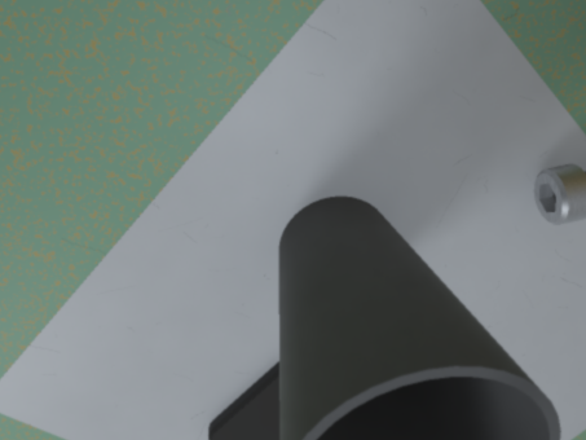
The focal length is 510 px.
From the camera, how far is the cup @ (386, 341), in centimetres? 12.2
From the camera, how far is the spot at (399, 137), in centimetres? 20.6
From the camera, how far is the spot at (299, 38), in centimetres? 18.4
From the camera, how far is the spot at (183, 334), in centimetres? 23.9
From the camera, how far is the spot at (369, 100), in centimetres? 19.8
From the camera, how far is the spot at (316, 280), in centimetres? 16.1
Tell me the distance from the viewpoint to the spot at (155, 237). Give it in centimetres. 21.4
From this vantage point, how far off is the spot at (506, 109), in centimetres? 20.6
